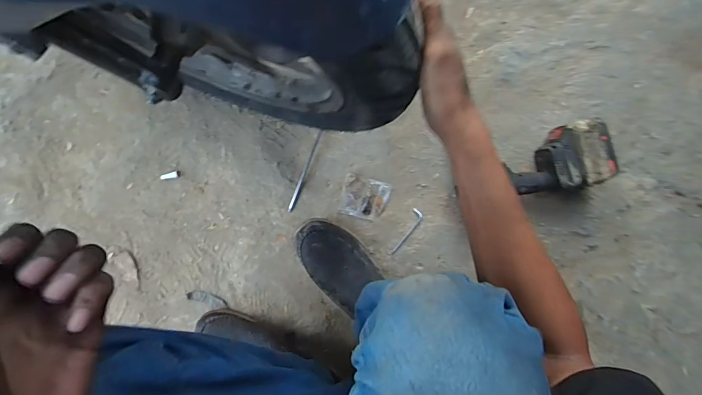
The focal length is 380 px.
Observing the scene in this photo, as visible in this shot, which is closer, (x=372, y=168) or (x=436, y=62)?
(x=436, y=62)

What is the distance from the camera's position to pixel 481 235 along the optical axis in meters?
0.378

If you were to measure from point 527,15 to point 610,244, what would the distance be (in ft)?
1.557

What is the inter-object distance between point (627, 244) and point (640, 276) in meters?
0.066

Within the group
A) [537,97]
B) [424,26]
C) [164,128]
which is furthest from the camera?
[537,97]

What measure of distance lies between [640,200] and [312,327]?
68.9cm

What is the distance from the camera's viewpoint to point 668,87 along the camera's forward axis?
75.8cm

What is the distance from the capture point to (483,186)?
1.174ft

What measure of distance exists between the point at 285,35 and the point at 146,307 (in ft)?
2.014

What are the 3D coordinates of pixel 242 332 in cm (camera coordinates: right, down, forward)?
(-18.0, 22.5, 63.8)

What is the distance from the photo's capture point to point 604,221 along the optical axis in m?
0.758

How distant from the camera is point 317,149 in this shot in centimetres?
68.5

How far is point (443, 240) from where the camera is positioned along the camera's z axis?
0.709m

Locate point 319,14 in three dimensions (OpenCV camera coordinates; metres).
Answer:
(-0.018, -0.104, 0.217)

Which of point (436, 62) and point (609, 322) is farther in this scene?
point (609, 322)

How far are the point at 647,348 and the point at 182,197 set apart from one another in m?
0.928

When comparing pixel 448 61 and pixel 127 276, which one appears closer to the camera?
pixel 448 61

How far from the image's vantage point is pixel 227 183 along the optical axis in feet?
2.200

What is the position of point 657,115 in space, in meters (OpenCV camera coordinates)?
(0.616, -0.165, 0.769)

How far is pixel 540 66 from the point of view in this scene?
28.94 inches

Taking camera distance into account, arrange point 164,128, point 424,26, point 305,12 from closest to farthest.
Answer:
point 305,12 → point 424,26 → point 164,128

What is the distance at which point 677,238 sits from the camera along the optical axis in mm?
757

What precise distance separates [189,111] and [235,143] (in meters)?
0.092
